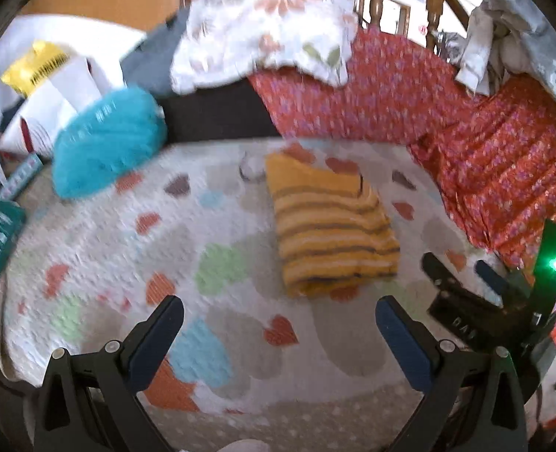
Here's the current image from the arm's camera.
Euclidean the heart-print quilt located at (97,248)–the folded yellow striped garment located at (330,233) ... 45.0 centimetres
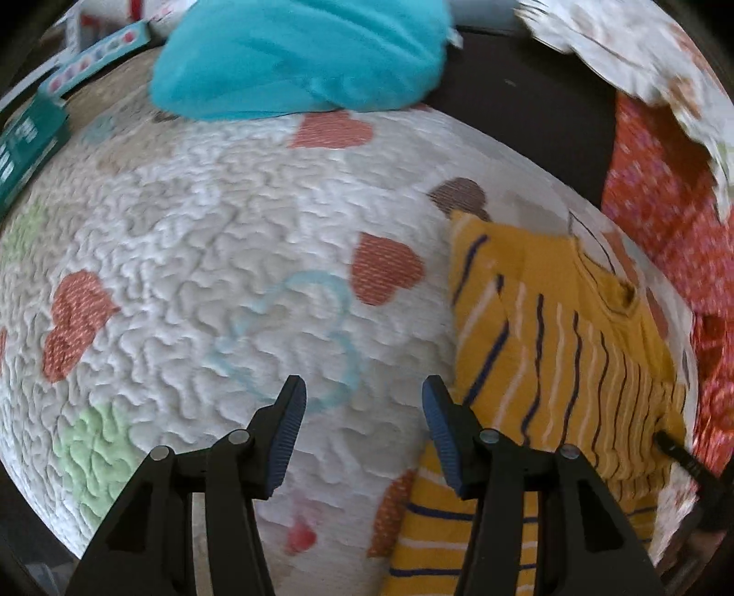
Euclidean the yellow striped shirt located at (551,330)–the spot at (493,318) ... 6.1 centimetres
